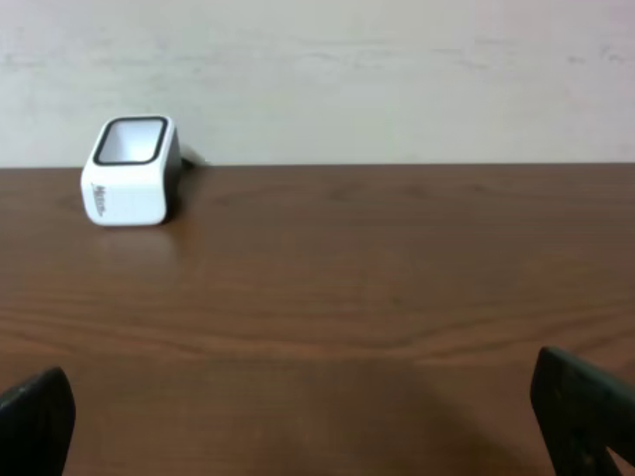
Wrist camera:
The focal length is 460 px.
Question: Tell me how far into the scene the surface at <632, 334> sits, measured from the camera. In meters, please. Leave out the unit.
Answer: 0.344

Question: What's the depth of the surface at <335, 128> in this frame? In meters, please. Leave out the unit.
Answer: 0.593

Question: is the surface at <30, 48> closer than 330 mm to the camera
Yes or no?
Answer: no

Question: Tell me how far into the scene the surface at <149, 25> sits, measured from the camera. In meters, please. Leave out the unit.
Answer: 0.530

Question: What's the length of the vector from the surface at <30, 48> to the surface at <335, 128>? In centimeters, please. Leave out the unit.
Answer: 39.8

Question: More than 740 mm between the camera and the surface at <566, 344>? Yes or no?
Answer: no

